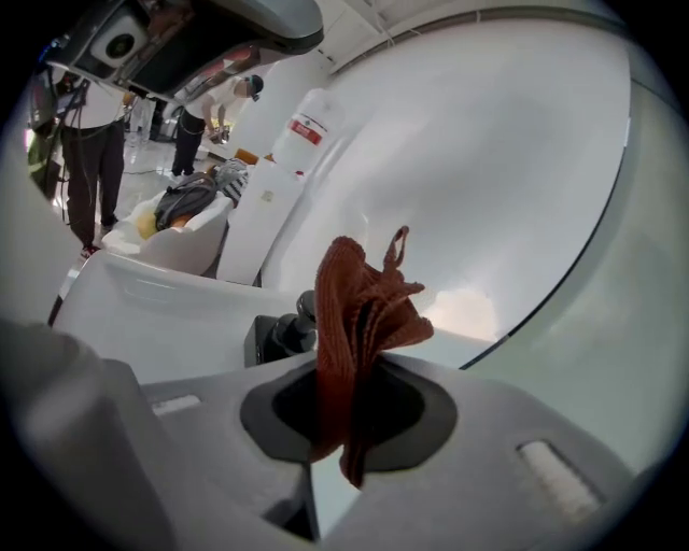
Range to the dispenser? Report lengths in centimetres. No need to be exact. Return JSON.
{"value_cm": 15}
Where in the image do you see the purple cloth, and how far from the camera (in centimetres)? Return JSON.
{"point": null, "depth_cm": null}
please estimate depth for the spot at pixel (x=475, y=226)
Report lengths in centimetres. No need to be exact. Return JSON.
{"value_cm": 27}
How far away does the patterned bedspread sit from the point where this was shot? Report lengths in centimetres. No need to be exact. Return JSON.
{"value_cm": null}
